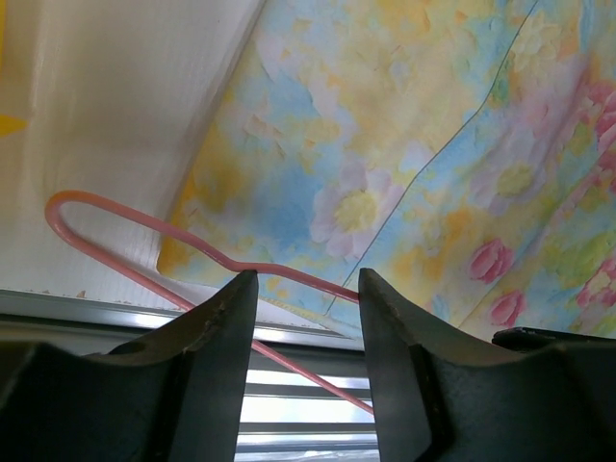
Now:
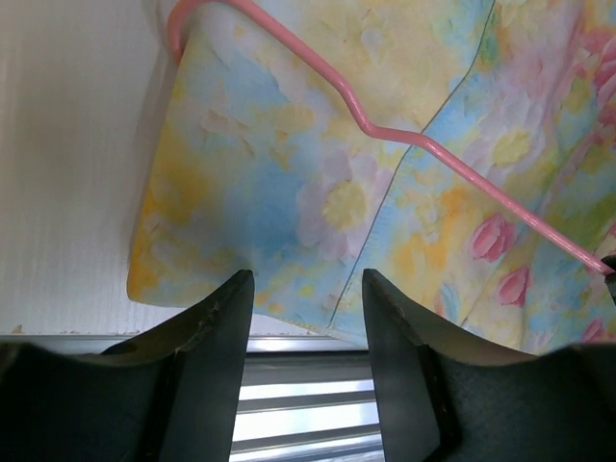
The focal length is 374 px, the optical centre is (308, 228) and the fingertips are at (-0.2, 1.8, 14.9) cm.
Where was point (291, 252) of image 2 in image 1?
[303, 245]
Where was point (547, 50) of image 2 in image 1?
[553, 96]
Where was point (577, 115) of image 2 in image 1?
[579, 158]
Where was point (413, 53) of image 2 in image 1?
[433, 86]
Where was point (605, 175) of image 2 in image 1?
[602, 215]
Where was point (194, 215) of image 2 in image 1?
[227, 204]
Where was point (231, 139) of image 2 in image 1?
[267, 142]
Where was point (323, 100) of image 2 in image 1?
[350, 118]
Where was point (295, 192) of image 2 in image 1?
[313, 194]
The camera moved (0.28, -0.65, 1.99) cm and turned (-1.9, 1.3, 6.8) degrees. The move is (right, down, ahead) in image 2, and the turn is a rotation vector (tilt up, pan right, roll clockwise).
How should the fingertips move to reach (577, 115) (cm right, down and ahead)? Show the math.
Same point in image 1: (579, 158)
Lens distortion: small
Without the rotation = (579, 158) rotated by (1.9, -1.3, -6.8) degrees = (558, 115)
Disparity in x = 558 - 577 = -19 px
Pixels from centre = 558 - 308 = 250 px
Depth = (focal length * move right - pixels from centre * move ahead) / disparity = (374 * 0.28 - 250 * 1.99) / (-19) = (104.72 - 497.5) / (-19) = -392.78 / (-19) = 20.7 cm
Right of the camera ~ 15.2 cm
Down from the camera ~ -6.3 cm
From the fingertips = (right, down, depth) - fingertips = (15.2, -6.3, 20.7) - (-0.2, 1.8, 14.9) = (15.4, -8.1, 5.8) cm
Would closing now pinch that exact spot? no
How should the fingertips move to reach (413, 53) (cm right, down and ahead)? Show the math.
Same point in image 1: (433, 86)
Lens distortion: small
Without the rotation = (433, 86) rotated by (1.9, -1.3, -6.8) degrees = (407, 59)
Disparity in x = 407 - 413 = -6 px, too small to triangulate
Depth by eye ~ 15.0 cm
Right of the camera = (x - centre x) * depth / focal length = (413 - 308) * 15.0 / 374 = 4.2 cm
Down from the camera = (y - centre y) * depth / focal length = (53 - 228) * 15.0 / 374 = -7.0 cm
From the fingertips = (right, down, depth) - fingertips = (4.2, -7.0, 15.0) - (-0.2, 1.8, 14.9) = (4.4, -8.8, 0.1) cm
Would closing now pinch that exact spot? no
